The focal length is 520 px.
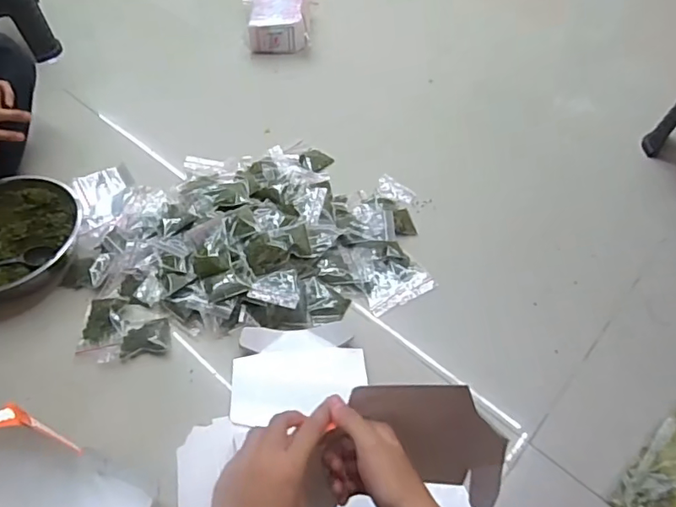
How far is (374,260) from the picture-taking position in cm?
81.7

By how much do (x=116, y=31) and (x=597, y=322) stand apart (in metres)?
1.581

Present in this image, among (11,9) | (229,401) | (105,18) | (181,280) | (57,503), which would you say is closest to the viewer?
(57,503)

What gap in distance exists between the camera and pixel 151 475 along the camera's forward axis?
2.068ft

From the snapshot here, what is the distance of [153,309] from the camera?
2.531ft

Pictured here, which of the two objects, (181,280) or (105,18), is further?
(105,18)

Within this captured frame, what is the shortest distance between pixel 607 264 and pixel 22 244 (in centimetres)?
93.2

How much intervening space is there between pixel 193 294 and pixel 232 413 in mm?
182

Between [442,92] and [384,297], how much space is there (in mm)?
780

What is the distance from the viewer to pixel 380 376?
27.31 inches

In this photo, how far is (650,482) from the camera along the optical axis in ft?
2.036

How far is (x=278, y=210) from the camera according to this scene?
0.845 m

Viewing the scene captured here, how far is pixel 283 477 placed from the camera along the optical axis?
0.386m

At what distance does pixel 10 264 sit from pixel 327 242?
0.482 metres

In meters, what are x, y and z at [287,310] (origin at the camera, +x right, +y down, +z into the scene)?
(-0.073, 0.080, 0.742)

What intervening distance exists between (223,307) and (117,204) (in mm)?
325

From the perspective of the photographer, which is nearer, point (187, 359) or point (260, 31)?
point (187, 359)

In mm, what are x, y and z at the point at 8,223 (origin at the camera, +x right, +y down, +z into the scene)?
(-513, -47, 800)

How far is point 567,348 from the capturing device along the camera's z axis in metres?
0.726

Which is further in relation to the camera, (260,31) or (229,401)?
(260,31)

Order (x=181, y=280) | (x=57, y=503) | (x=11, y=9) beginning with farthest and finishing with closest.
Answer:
1. (x=11, y=9)
2. (x=181, y=280)
3. (x=57, y=503)

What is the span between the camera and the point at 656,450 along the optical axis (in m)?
0.639

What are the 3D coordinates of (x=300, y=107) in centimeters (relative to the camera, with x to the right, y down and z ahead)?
(-9.4, -36.3, 128.6)
